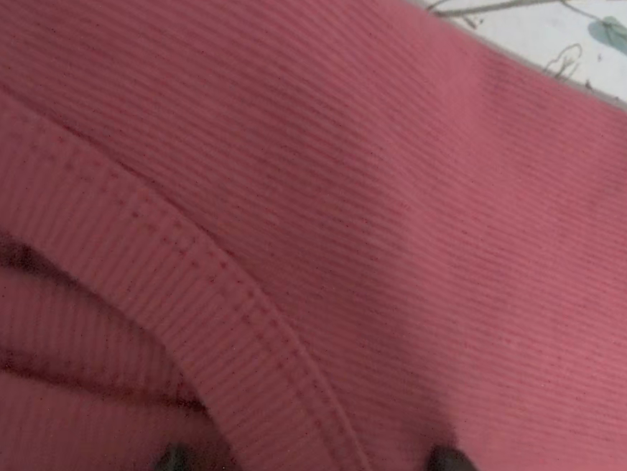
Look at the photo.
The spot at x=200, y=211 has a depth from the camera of 8.3 cm.
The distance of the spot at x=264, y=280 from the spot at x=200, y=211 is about 1.6 cm.
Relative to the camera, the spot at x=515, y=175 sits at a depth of 10.8 cm.
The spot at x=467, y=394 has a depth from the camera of 10.1 cm.
